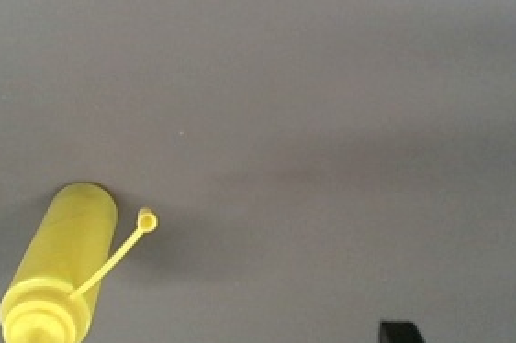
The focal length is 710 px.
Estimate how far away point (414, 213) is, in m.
0.505
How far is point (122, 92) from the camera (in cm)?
48.3
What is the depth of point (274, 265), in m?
0.513
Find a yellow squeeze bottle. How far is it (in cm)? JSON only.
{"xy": [48, 303], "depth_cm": 36.2}
